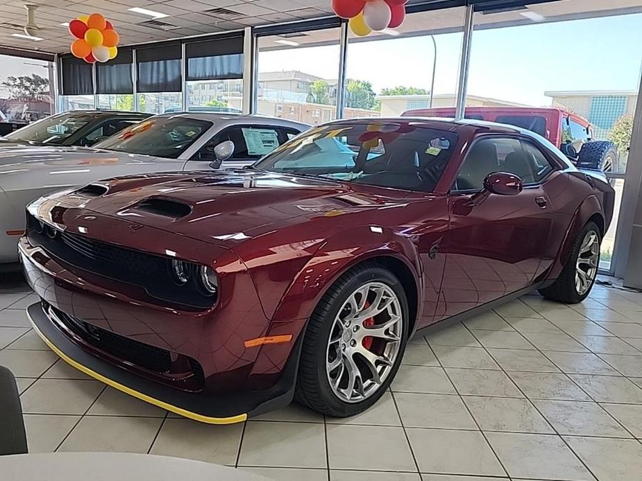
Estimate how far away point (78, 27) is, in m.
7.828
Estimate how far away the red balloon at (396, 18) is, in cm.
568.4
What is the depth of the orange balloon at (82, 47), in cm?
798.8
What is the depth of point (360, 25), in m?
5.965
